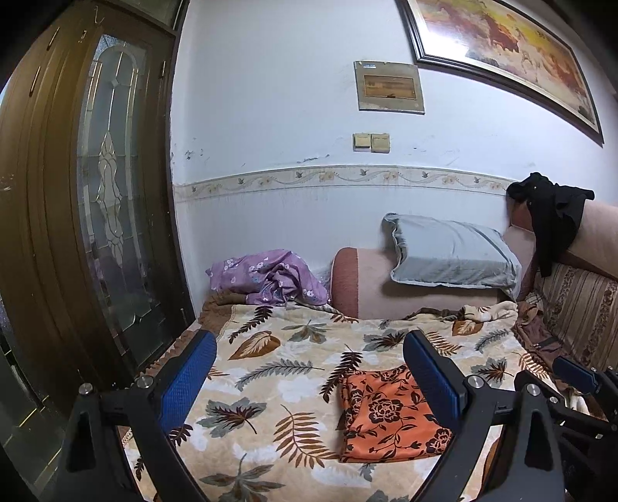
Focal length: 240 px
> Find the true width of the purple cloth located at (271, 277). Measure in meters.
The purple cloth located at (271, 277): about 0.209 meters.
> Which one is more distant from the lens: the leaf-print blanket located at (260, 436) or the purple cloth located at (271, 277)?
The farther one is the purple cloth.
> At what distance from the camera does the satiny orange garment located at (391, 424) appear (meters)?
It's about 0.378 meters away.
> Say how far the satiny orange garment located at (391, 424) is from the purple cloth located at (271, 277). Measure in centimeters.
~68.2 centimeters
